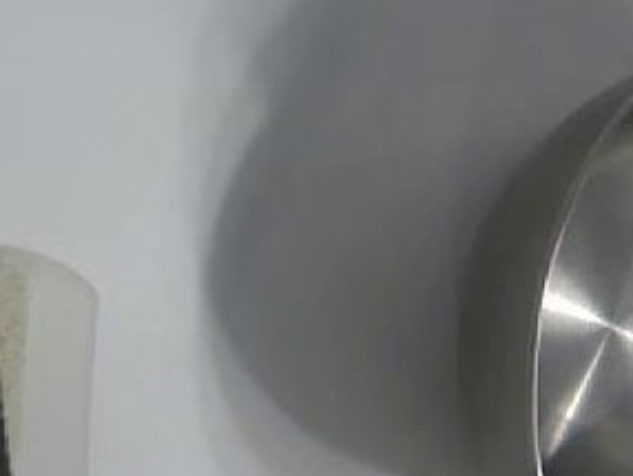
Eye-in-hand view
The point at (189, 339) lies at roughly 34 cm from the camera.
The 3D distance between the point at (468, 102) and the point at (189, 339) comes to 12 cm.
The point at (164, 428) and the point at (113, 384) sit about 2 cm from each other.
Measured from the camera, the point at (417, 280) is 37 cm away.
